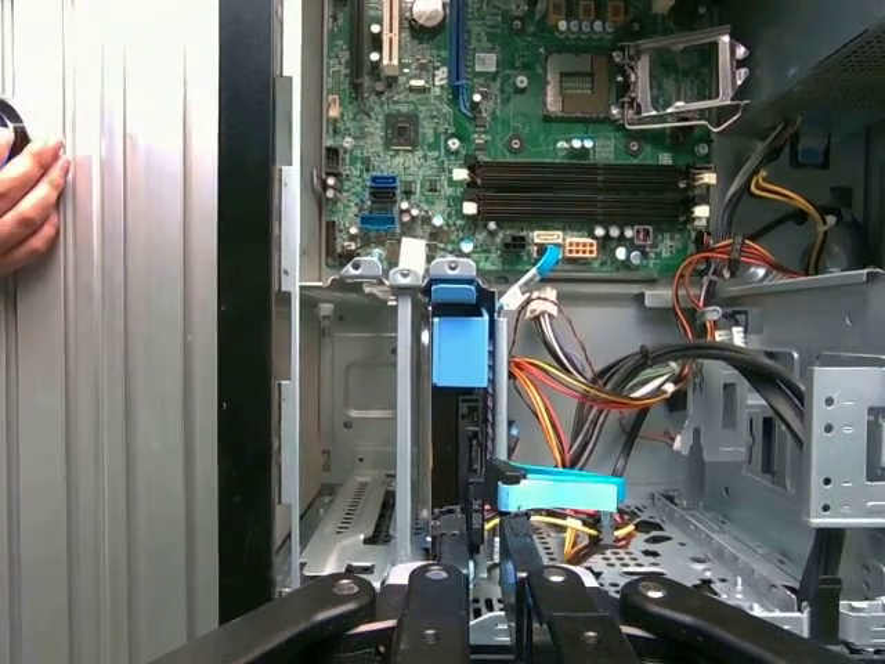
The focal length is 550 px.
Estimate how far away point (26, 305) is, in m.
0.359
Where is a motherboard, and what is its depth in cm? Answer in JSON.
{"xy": [480, 141], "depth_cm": 34.4}
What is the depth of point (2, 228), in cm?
33.6
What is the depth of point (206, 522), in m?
0.364
